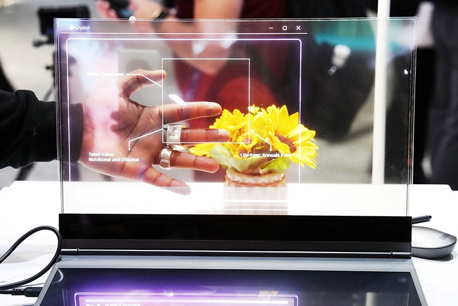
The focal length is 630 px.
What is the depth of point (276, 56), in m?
0.74
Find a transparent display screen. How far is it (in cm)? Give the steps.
Position in the image: (266, 120)
Edge pixels: (60, 115), (409, 115)
Size in the image = 409 - 60 = 349 px
Real size ≈ 41.1 cm
Depth = focal length · real size / size in the image = 630 · 41.1 / 349 = 74.2 cm
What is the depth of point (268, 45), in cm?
74.2
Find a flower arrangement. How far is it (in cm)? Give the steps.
Position in the image: (261, 142)
Edge pixels: (189, 150), (314, 141)
Size in the image = √((314 - 189)² + (150 - 141)²) = 125 px
Real size ≈ 14.8 cm
Depth = focal length · real size / size in the image = 630 · 14.8 / 125 = 74.6 cm
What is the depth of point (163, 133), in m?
0.75
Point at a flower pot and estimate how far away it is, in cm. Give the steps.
Position in the image: (255, 193)
Edge pixels: (224, 190), (287, 196)
Size in the image = √((287 - 224)² + (196 - 190)²) = 63 px
Real size ≈ 7.7 cm
Depth = focal length · real size / size in the image = 630 · 7.7 / 63 = 77.0 cm
